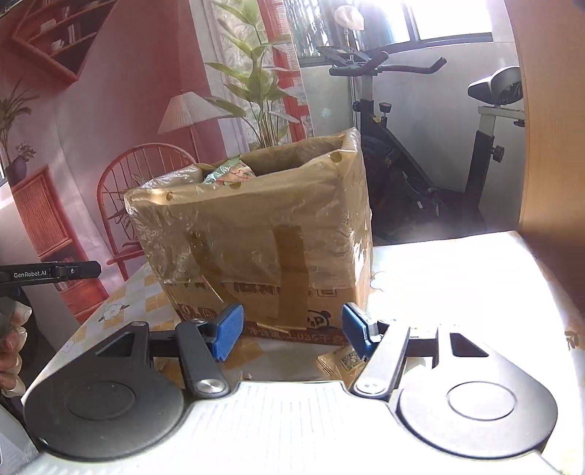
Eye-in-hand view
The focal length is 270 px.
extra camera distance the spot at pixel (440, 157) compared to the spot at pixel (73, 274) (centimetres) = 91.1
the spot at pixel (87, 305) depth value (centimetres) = 83.9
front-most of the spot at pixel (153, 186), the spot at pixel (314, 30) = spot at pixel (153, 186)
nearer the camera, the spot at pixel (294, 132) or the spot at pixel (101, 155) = spot at pixel (101, 155)
